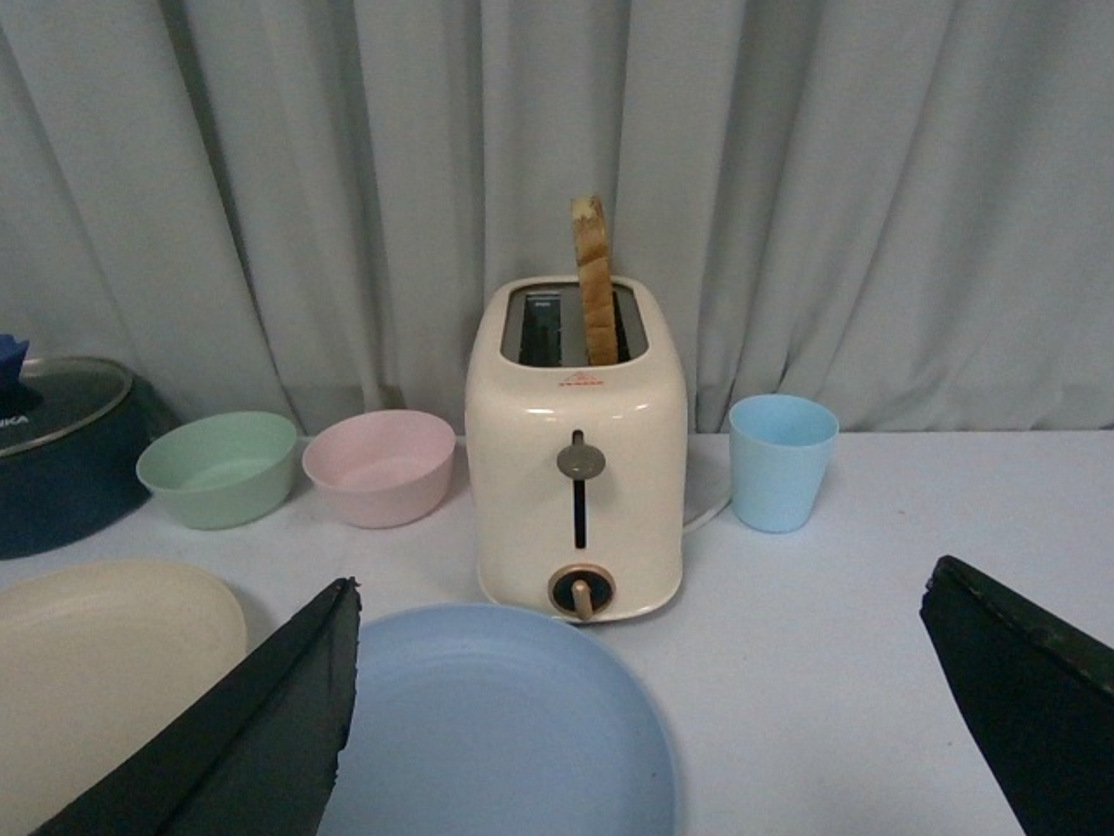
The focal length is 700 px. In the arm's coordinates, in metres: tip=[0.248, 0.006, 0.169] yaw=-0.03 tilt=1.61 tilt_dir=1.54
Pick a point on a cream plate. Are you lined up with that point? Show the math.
Cream plate: pixel (107, 669)
Where the gripper would land, going straight down: below the picture
Gap right in the picture ≈ -0.288 m
Gap up in the picture ≈ 0.219 m
Picture right, in the arm's axes = (cos(yaw), sin(yaw)) = (cos(-0.03), sin(-0.03)) = (1.000, -0.030)
Picture up, in the arm's axes = (-sin(yaw), cos(yaw)) = (0.030, 1.000)
Move = gap right * picture right + gap up * picture up = -0.288 * (1.000, -0.030) + 0.219 * (0.030, 1.000) = (-0.281, 0.228) m
Goal = tip + move = (0.248, 0.006) + (-0.281, 0.228) = (-0.033, 0.234) m
Distance to move = sqrt((-0.281)^2 + 0.228^2) = 0.362 m
Lined up (within 0.02 m)? 0.362 >= 0.02, so no
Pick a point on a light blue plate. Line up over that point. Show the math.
Light blue plate: pixel (486, 732)
Where the gripper would land, going straight down: below the picture
Gap right in the picture ≈ -0.054 m
Gap up in the picture ≈ 0.175 m
Picture right, in the arm's axes = (cos(yaw), sin(yaw)) = (cos(-0.03), sin(-0.03)) = (1.000, -0.030)
Picture up, in the arm's axes = (-sin(yaw), cos(yaw)) = (0.030, 1.000)
Move = gap right * picture right + gap up * picture up = -0.054 * (1.000, -0.030) + 0.175 * (0.030, 1.000) = (-0.049, 0.177) m
Goal = tip + move = (0.248, 0.006) + (-0.049, 0.177) = (0.199, 0.183) m
Distance to move = sqrt((-0.049)^2 + 0.177^2) = 0.184 m
Already lined up (within 0.02 m)? 0.184 >= 0.02, so no
